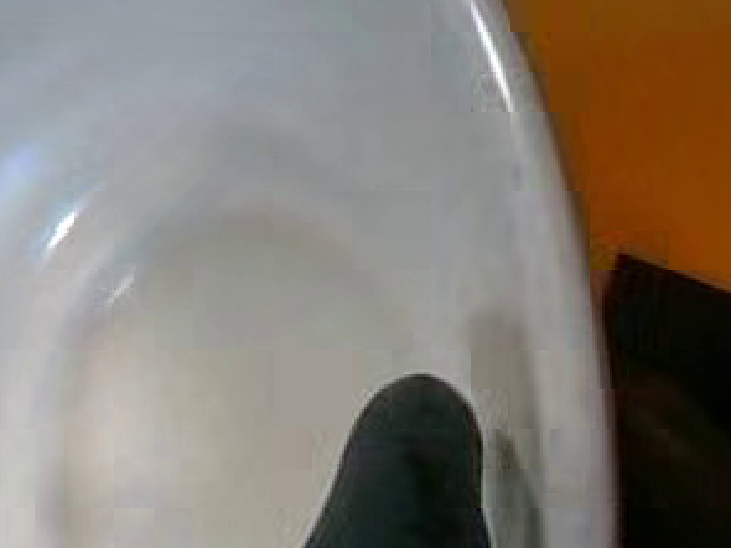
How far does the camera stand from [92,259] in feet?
0.50

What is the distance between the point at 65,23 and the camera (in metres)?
0.14

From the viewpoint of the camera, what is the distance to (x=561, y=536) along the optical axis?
0.07 metres

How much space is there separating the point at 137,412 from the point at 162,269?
2.1 cm

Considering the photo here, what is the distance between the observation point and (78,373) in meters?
0.15

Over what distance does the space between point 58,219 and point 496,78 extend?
0.332 ft

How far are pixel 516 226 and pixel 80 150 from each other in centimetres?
9.6

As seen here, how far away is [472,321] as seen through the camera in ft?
0.33

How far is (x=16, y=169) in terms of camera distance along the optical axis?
0.15m

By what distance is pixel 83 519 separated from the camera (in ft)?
0.49

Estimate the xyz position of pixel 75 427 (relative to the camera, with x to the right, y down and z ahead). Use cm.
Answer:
(-4.3, 2.3, 15.3)

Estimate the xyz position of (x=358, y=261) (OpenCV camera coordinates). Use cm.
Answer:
(-0.1, -0.1, 12.1)

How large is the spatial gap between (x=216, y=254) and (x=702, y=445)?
3.13 inches

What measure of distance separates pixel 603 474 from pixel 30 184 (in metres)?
0.11

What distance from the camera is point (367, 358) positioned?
120 millimetres

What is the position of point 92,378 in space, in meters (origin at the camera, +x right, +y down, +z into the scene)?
(-0.040, 0.016, 0.152)

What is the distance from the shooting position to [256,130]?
0.13 metres
